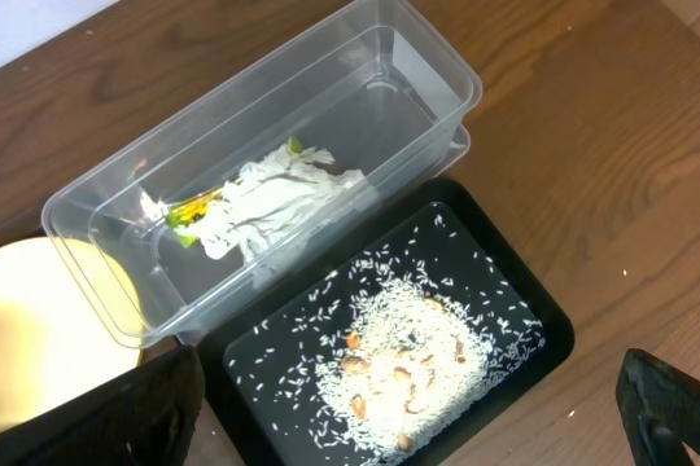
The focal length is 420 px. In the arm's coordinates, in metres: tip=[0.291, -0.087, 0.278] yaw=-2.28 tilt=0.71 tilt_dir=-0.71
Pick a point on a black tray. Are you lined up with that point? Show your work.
Black tray: pixel (473, 251)
Spot straight below the gripper: (405, 361)
Gap right in the picture ≈ 0.064 m
Gap up in the picture ≈ 0.100 m
Picture right, in the arm's axes = (cos(yaw), sin(yaw)) = (cos(-2.28), sin(-2.28)) = (-0.651, -0.759)
Picture up, in the arm's axes = (-sin(yaw), cos(yaw)) = (0.759, -0.651)
Move = gap right × picture right + gap up × picture up = 0.064 × (-0.651, -0.759) + 0.100 × (0.759, -0.651) = (0.034, -0.114) m
New position = tip + move = (0.291, -0.087) + (0.034, -0.114) = (0.325, -0.201) m
Distance to move = √(0.034² + (-0.114)²) = 0.119 m
Lined up (within 0.02 m)? 0.119 ≥ 0.02, so no
